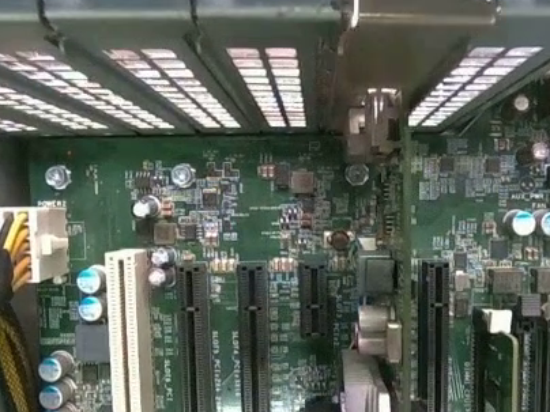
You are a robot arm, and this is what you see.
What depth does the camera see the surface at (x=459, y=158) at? That's 180mm.
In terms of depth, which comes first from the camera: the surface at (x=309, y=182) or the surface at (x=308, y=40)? Should be the surface at (x=308, y=40).
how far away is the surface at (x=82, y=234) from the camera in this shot Looks like 190mm.
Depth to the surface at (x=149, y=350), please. The depth is 183mm.
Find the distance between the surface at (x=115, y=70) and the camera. Roughly 105mm.
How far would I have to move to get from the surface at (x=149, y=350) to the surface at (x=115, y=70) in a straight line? 108mm
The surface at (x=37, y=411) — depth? It's roughly 185mm from the lens.
